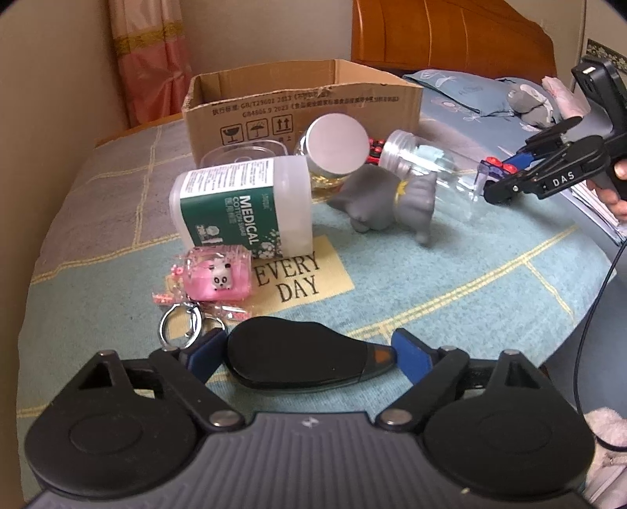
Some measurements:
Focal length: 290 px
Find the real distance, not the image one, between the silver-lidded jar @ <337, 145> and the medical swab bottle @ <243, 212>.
6.7 cm
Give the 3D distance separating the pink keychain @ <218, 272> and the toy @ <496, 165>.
28.2 cm
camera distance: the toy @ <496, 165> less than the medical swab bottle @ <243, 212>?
no
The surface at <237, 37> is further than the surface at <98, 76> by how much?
40.5 cm
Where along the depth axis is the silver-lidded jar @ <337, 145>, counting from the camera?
16.2 cm
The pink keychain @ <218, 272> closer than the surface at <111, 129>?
yes
